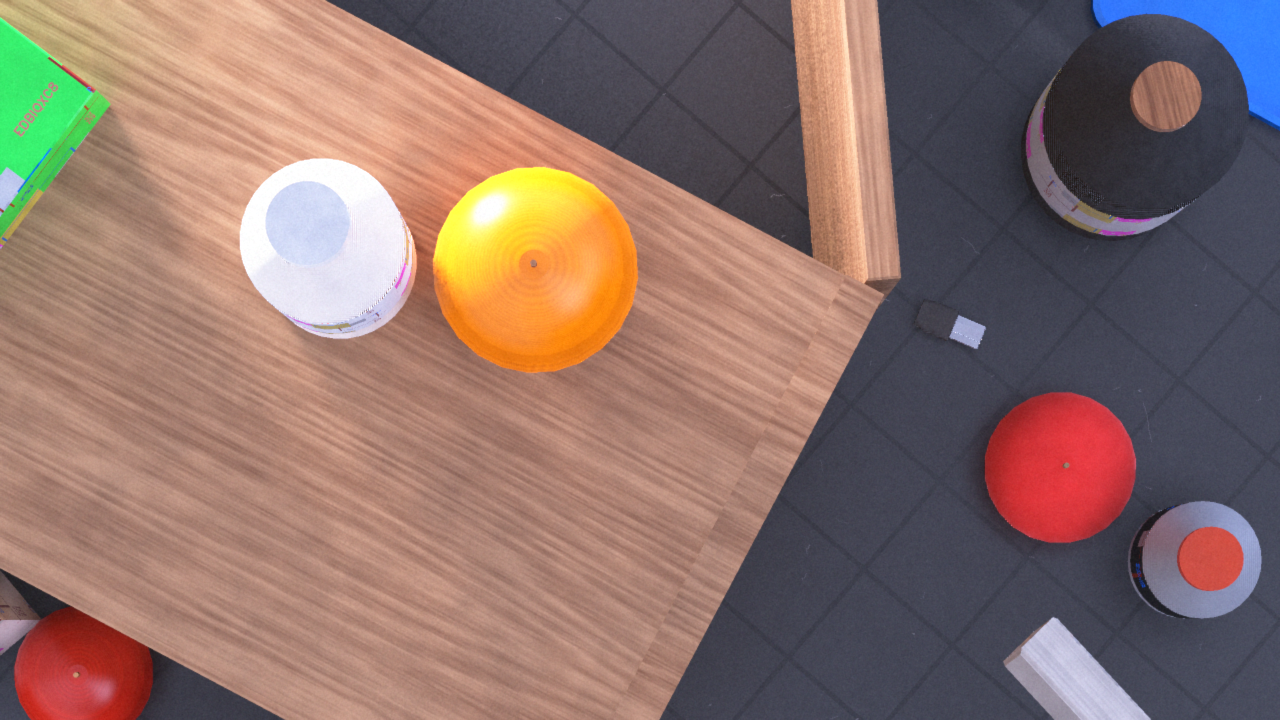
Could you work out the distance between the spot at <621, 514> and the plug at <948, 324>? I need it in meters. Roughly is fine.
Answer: 0.6 m
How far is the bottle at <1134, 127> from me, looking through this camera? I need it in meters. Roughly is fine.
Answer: 2.6 m
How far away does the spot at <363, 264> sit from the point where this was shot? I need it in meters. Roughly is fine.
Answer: 2.1 m
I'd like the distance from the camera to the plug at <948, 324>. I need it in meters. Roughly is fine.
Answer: 2.9 m
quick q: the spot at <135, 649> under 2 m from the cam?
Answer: no
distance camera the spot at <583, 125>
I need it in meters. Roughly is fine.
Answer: 2.9 m
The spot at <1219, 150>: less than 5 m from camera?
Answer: yes
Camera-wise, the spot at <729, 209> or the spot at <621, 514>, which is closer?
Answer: the spot at <621, 514>
